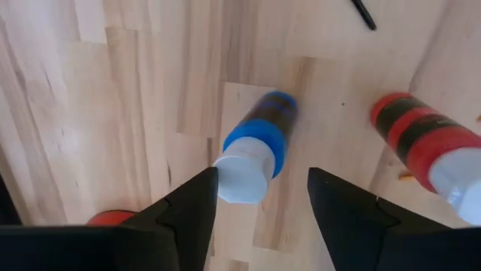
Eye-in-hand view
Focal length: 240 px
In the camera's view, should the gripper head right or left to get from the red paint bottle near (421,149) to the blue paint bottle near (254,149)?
left
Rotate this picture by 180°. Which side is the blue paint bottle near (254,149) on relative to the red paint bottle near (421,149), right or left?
right
